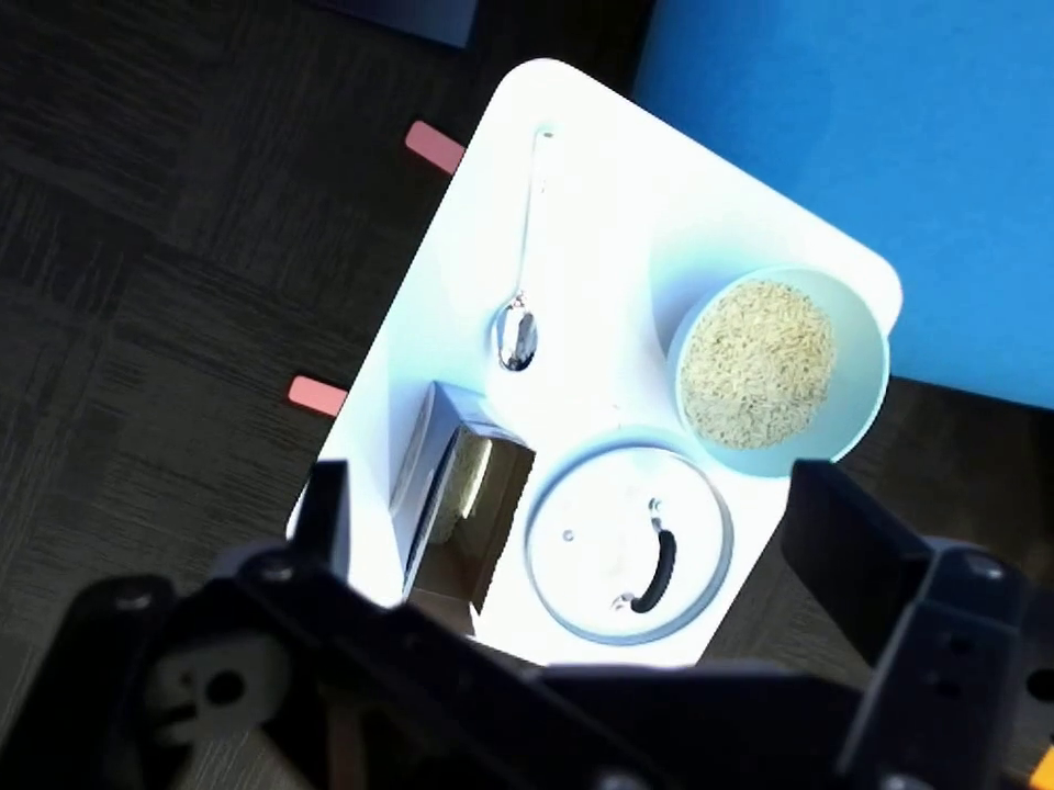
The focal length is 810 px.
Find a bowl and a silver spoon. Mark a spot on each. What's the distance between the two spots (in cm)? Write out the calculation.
Bowl: pixel (823, 442), depth ≈ 56.6 cm
Silver spoon: pixel (516, 325), depth ≈ 59.3 cm
Difference across the image ≈ 22.9 cm
Depth difference = 59.3 − 56.6 = 2.7 cm
Straight-line distance = √(difference across the image² + depth difference²) = √(22.9² + 2.7²) = 23.1 cm
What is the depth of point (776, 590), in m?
1.435
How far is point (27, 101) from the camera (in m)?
1.085
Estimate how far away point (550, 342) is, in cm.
59.9
